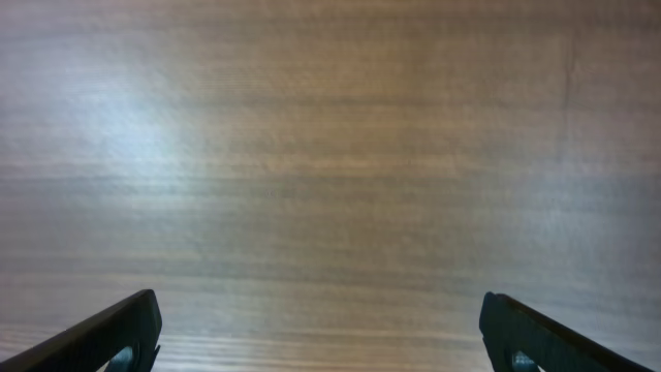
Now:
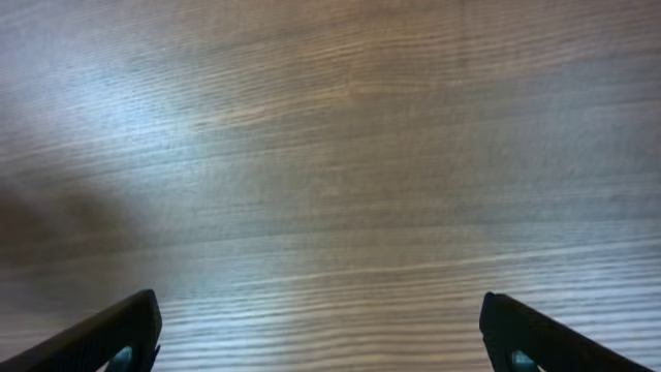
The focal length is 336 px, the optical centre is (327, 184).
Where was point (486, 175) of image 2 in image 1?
[566, 260]
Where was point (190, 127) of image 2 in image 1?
[294, 167]
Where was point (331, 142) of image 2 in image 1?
[428, 205]
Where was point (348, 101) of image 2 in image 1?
[452, 172]
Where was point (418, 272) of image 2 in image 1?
hidden
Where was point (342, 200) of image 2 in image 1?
[428, 262]
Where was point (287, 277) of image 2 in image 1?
[358, 330]
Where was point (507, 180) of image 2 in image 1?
[584, 268]
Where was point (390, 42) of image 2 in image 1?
[499, 129]
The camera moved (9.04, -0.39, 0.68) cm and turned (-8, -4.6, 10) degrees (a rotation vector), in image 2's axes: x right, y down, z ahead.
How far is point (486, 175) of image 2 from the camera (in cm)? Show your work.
Same point in image 1: (566, 260)
Lens distortion: small
Without the rotation = (566, 260) rotated by (8, 4.6, -10) degrees = (612, 169)
Shift in x = 612 - 486 = 126 px
Pixels from centre = 612 - 327 = 285 px
Depth = (focal length * move right - pixels from centre * move ahead) / shift = (336 * 9.04 - 285 * 0.68) / 126 = (3037.44 - 193.8) / 126 = 2843.64 / 126 = 22.6 cm
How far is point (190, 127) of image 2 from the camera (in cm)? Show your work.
Same point in image 1: (294, 167)
Lens distortion: small
Without the rotation = (294, 167) rotated by (8, 4.6, -10) degrees = (314, 123)
Shift in x = 314 - 190 = 124 px
Pixels from centre = 314 - 327 = -13 px
Depth = (focal length * move right - pixels from centre * move ahead) / shift = (336 * 9.04 - (-13) * 0.68) / 124 = (3037.44 - (-8.84)) / 124 = 3046.28 / 124 = 24.6 cm
